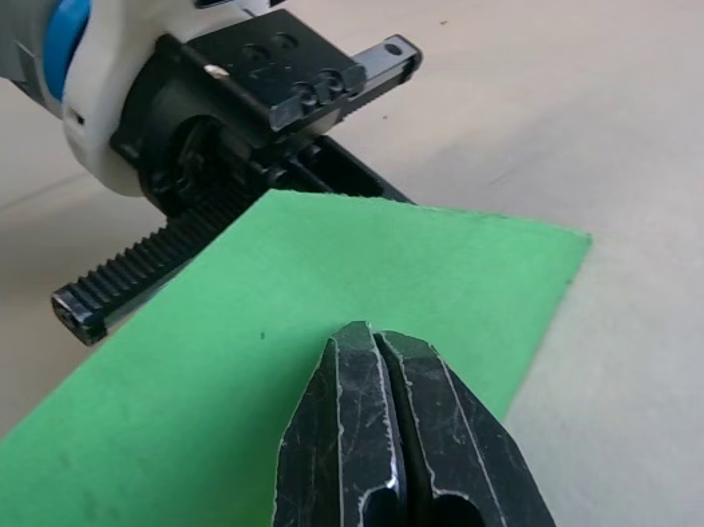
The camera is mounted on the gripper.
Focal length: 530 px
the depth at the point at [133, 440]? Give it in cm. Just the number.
9.4
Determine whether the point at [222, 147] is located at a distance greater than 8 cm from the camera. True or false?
true
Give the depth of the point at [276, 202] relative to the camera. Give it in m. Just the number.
0.124
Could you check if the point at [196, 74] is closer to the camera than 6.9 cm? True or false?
false
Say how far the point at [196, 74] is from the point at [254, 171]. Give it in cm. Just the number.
2.6
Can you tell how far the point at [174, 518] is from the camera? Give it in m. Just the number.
0.088
